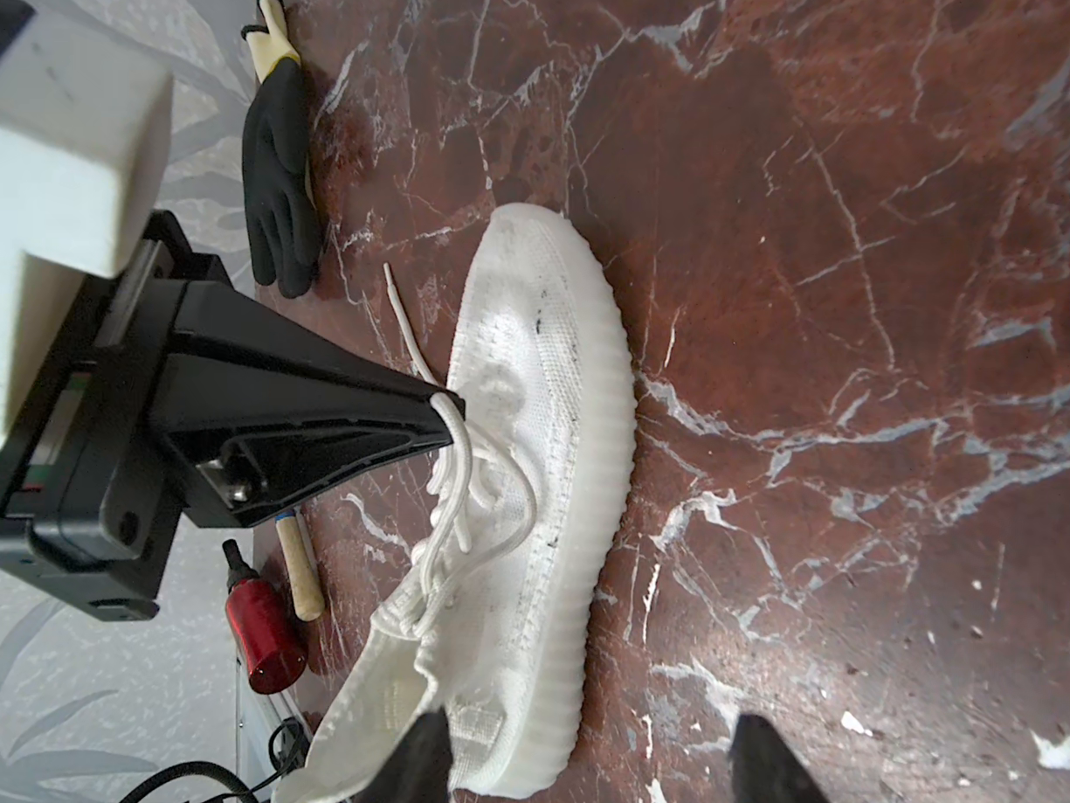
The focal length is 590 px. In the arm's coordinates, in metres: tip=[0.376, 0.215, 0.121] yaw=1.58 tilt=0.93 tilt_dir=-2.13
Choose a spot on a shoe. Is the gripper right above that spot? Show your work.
Shoe: pixel (536, 435)
Where the gripper would land: (870, 584)
Error right in the picture ~ -0.110 m
Error up in the picture ~ 0.035 m
Picture right, in the arm's axes = (cos(yaw), sin(yaw)) = (cos(1.58), sin(1.58)) = (-0.009, 1.000)
Picture up, in the arm's axes = (-sin(yaw), cos(yaw)) = (-1.000, -0.009)
Move = error right * picture right + error up * picture up = -0.110 * (-0.009, 1.000) + 0.035 * (-1.000, -0.009) = (-0.034, -0.110) m
Target = tip + move = (0.376, 0.215) + (-0.034, -0.110) = (0.342, 0.105) m
Distance to move = sqrt((-0.034)**2 + (-0.110)**2) = 0.115 m
Lined up (within 0.02 m)? 0.115 >= 0.02, so no
